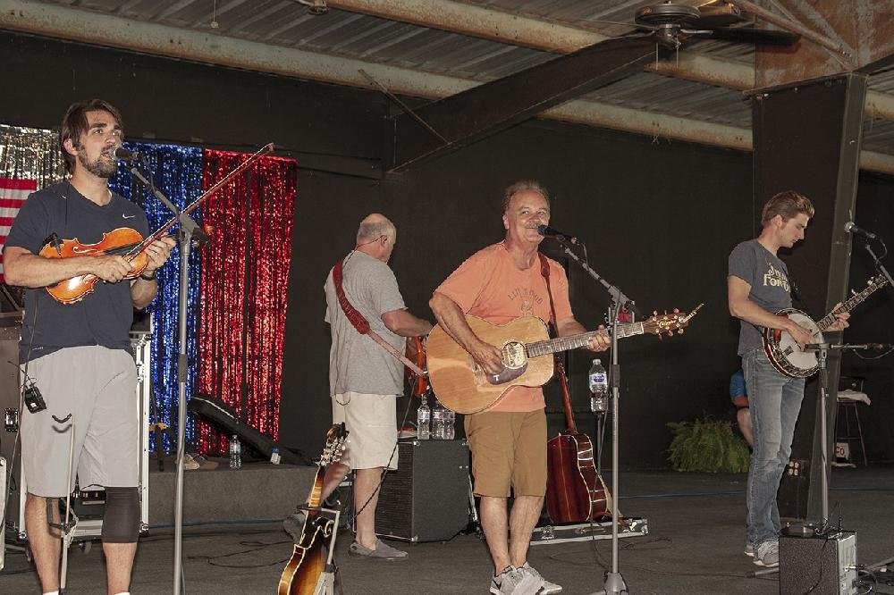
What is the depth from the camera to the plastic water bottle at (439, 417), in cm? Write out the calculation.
Edges: (438, 400), (438, 440)
Real span across the line of sight ≈ 27.4 cm
Span in pixels = 440 - 400 = 40 px
Focal length ≈ 1070 px
Depth = focal length * real span / span in pixels = 1070 * 27.4 / 40 = 733.0 cm
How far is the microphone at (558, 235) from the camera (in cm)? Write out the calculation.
Edges: (538, 229), (577, 239)
Real span across the line of sight ≈ 17.4 cm
Span in pixels = sqrt((577 - 538)^2 + (239 - 229)^2) = 40 px
Depth = focal length * real span / span in pixels = 1070 * 17.4 / 40 = 465.4 cm
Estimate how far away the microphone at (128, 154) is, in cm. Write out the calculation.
Edges: (111, 151), (141, 158)
Real span across the line of sight ≈ 10.3 cm
Span in pixels = sqrt((141 - 111)^2 + (158 - 151)^2) = 31 px
Depth = focal length * real span / span in pixels = 1070 * 10.3 / 31 = 355.5 cm
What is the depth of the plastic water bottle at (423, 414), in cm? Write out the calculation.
Edges: (424, 394), (424, 440)
Real span across the line of sight ≈ 30.4 cm
Span in pixels = 440 - 394 = 46 px
Depth = focal length * real span / span in pixels = 1070 * 30.4 / 46 = 707.1 cm
